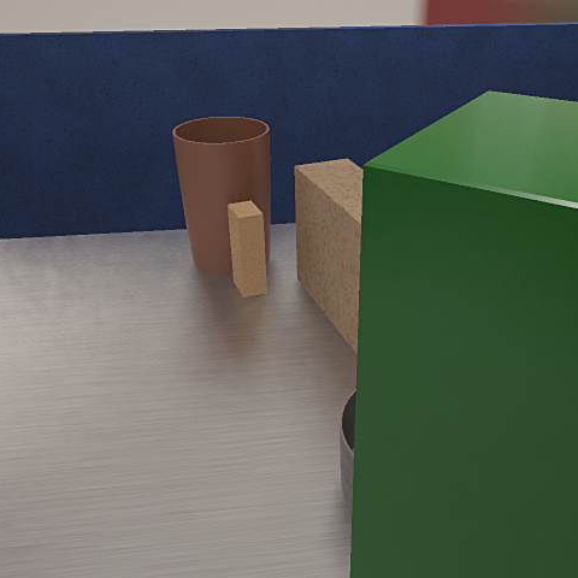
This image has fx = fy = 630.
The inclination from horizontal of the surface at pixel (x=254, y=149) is 89°.
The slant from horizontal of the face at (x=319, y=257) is 90°.
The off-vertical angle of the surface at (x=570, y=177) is 90°.
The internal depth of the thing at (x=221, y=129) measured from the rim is 13 centimetres.
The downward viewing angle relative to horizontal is 30°.
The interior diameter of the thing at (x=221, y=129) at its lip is 8 centimetres.
